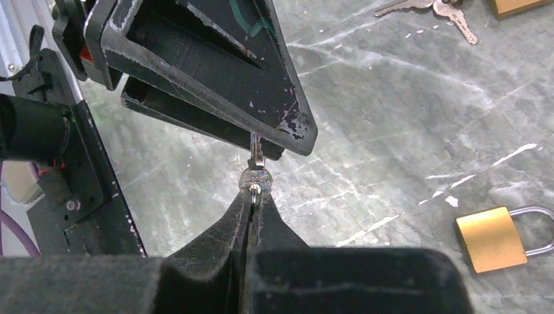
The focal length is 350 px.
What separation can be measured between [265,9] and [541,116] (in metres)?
0.21

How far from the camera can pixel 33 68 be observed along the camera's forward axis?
383mm

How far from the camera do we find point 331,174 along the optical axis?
27.3 centimetres

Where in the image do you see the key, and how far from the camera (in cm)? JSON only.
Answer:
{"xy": [255, 178], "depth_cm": 14.8}

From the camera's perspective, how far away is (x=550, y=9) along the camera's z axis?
0.760ft

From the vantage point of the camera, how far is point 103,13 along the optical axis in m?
0.09

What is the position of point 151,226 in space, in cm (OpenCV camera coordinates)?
(-12.1, 6.7, 32.9)

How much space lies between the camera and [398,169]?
25.6 centimetres

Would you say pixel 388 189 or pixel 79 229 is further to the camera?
pixel 79 229

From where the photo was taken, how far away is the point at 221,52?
0.403 feet

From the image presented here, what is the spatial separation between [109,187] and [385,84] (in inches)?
10.97

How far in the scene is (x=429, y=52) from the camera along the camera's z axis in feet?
0.84

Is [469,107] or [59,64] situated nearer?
[469,107]

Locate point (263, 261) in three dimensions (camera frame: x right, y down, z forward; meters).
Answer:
(-0.001, 0.010, 0.034)

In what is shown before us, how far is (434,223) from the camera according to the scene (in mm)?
245

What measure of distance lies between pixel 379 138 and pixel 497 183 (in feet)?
0.27

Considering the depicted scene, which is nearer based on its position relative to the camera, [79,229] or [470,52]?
[470,52]

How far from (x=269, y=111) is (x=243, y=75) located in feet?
0.05
